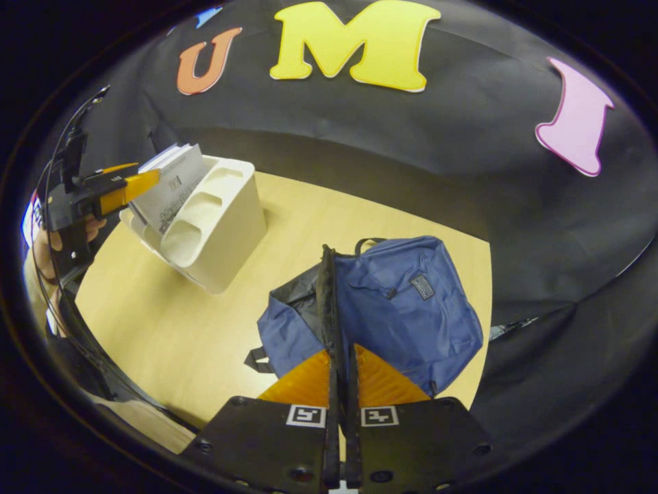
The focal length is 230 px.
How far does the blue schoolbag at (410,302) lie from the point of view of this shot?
around 37.2 cm
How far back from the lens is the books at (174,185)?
around 33.0 cm
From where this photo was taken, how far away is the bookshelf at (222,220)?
around 35.3 cm
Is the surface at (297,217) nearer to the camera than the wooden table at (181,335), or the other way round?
the wooden table at (181,335)
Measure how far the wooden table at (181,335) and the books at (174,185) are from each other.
around 35.4 cm
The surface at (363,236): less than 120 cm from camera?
yes
